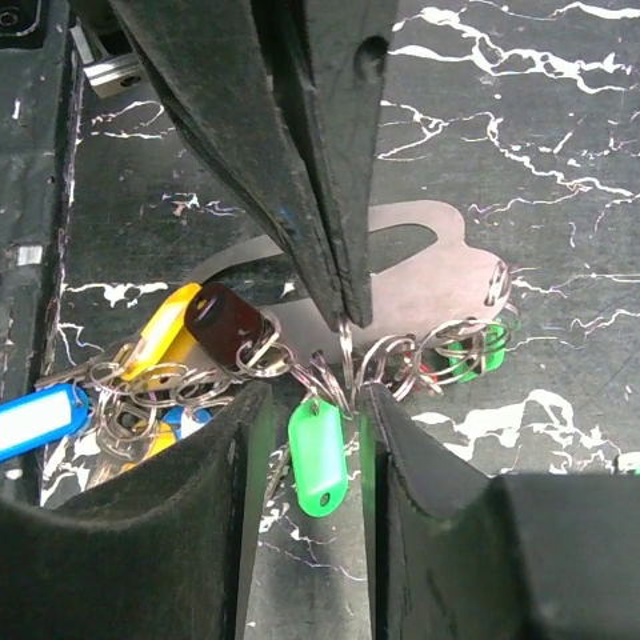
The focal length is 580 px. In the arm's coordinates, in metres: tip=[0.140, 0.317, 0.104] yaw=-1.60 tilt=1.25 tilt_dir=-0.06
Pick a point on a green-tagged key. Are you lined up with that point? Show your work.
Green-tagged key: pixel (315, 434)
Where the gripper would land if it went straight down: (306, 437)
Offset right in the image ≈ 0.004 m
Offset up in the image ≈ 0.001 m
Image right, in the arm's axes = (cos(yaw), sin(yaw)) = (cos(-1.60), sin(-1.60)) = (-0.029, -1.000)
Image up, in the arm's axes = (-sin(yaw), cos(yaw)) = (1.000, -0.029)
Move = offset right × image right + offset up × image up = 0.004 × (-0.029, -1.000) + 0.001 × (1.000, -0.029) = (0.001, -0.004) m
Goal = tip + move = (0.140, 0.317) + (0.001, -0.004) = (0.141, 0.313) m
Length of the move = √(0.001² + (-0.004)²) = 0.004 m
Lined up (within 0.02 m)? 0.004 < 0.02, so yes
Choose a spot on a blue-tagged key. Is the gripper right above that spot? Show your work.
Blue-tagged key: pixel (40, 416)
Where the gripper would land if it went straight down: (306, 437)
Offset right in the image ≈ -0.102 m
Offset up in the image ≈ 0.012 m
Image right, in the arm's axes = (cos(yaw), sin(yaw)) = (cos(-1.60), sin(-1.60)) = (-0.029, -1.000)
Image up, in the arm's axes = (-sin(yaw), cos(yaw)) = (1.000, -0.029)
Move = offset right × image right + offset up × image up = -0.102 × (-0.029, -1.000) + 0.012 × (1.000, -0.029) = (0.015, 0.102) m
Goal = tip + move = (0.140, 0.317) + (0.015, 0.102) = (0.155, 0.419) m
Length of the move = √(0.015² + 0.102²) = 0.103 m
Lined up (within 0.02 m)? 0.103 ≥ 0.02, so no
